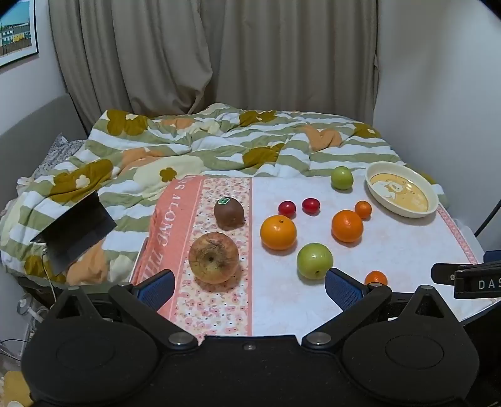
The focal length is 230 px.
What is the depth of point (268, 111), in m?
1.359
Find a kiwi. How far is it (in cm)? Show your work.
Pixel: (229, 213)
Opposite edges: (224, 197), (233, 229)
Size in pixels = sqrt((233 - 224)^2 + (229 - 197)^2) = 33 px
Actual size ≈ 6.0 cm
Depth = focal length * actual size / size in pixels = 230 * 6.0 / 33 = 41.8 cm
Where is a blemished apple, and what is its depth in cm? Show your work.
Pixel: (214, 257)
Opposite edges: (202, 235), (225, 281)
Size in pixels = sqrt((225 - 202)^2 + (281 - 235)^2) = 51 px
Actual size ≈ 7.1 cm
Depth = focal length * actual size / size in pixels = 230 * 7.1 / 51 = 32.0 cm
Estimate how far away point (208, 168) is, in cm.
89.2
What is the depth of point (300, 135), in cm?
99.2
